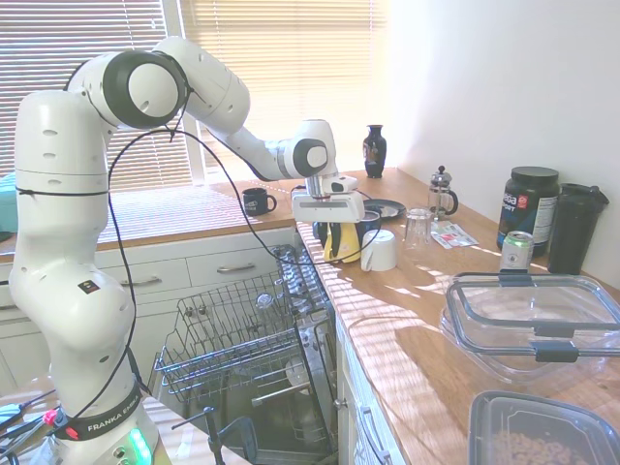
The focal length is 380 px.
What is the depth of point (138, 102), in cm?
50.2
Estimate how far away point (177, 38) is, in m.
0.600
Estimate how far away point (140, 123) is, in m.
0.525
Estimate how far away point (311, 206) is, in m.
0.987
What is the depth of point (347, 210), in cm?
93.2
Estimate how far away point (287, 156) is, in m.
0.833
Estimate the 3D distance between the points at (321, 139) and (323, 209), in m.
0.180
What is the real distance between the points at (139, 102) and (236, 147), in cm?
33.5
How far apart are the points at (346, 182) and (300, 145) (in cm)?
15.1
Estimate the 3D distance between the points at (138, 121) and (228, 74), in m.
0.204
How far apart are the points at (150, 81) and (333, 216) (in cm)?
55.5
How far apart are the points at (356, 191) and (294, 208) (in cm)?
18.6
